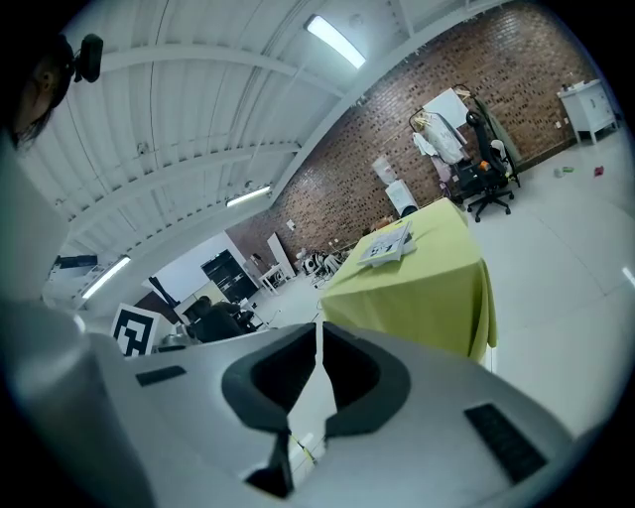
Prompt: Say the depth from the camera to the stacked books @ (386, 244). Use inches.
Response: Close to 21.6in.

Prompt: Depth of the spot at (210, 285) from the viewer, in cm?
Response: The camera is 534.0cm from the spot at (210, 285).

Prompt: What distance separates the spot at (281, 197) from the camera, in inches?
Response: Estimated at 170.0in.

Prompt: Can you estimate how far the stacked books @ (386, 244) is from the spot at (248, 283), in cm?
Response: It's about 950.7cm.

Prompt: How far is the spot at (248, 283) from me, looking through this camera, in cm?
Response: The camera is 869.9cm from the spot at (248, 283).

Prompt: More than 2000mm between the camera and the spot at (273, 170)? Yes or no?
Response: yes

